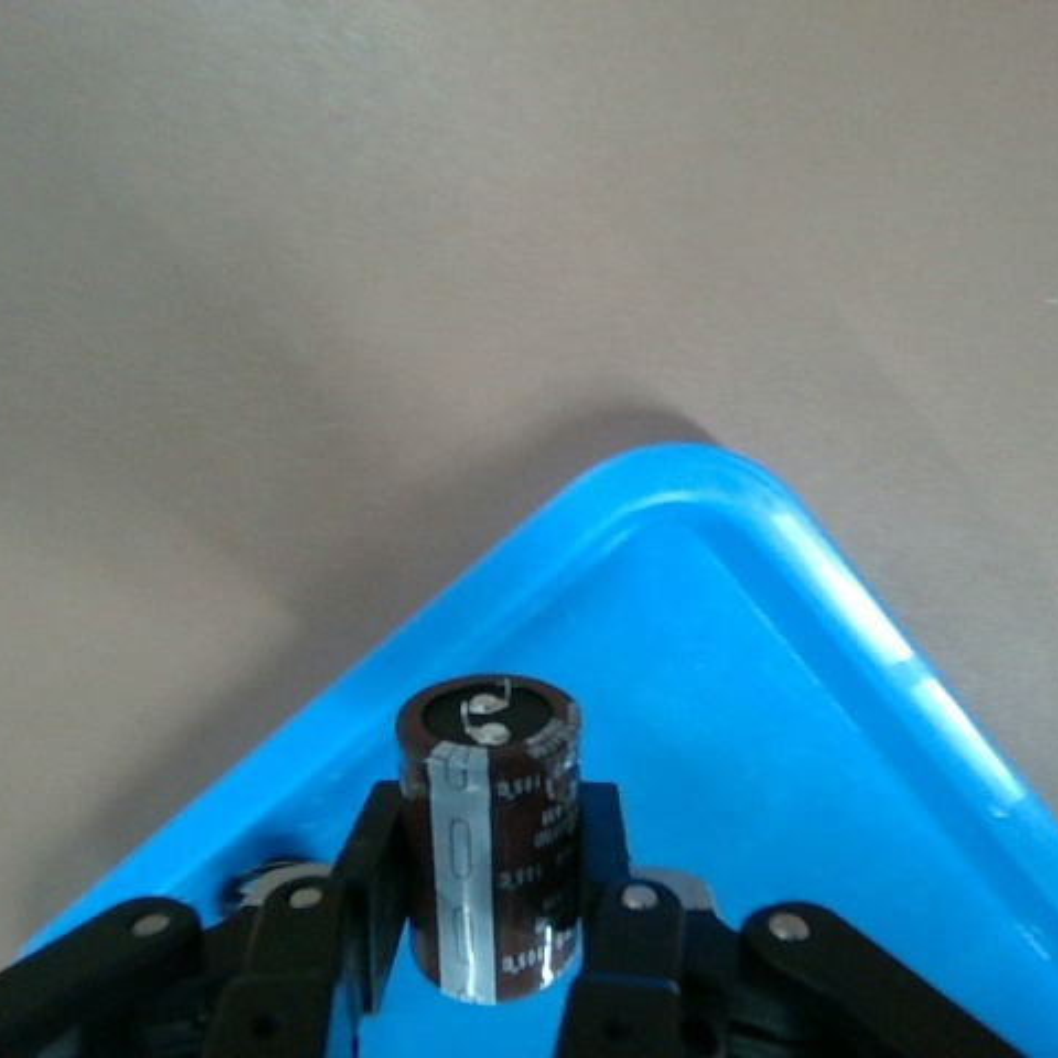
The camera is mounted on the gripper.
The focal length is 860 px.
- pick one, left or right: which side of the tray located at 792,759 is the brown electrolytic capacitor on in the picture?
1) right
2) left
- 2) left
- So to get the tray located at 792,759 to the brown electrolytic capacitor, are we moving it closer to the camera or farther from the camera?
1) farther
2) closer
- 2) closer
- Hey, can you tell me if the brown electrolytic capacitor is wider than 4 centimeters?
1) Yes
2) No
- 2) No
